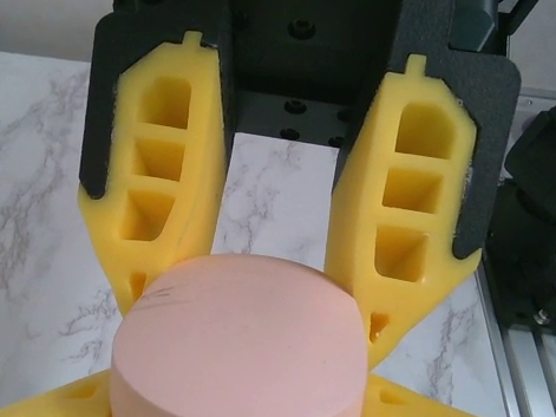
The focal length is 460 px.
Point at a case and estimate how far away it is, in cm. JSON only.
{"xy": [236, 388], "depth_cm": 6.3}
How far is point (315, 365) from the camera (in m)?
0.067
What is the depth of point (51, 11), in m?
0.676
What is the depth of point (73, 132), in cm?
55.5
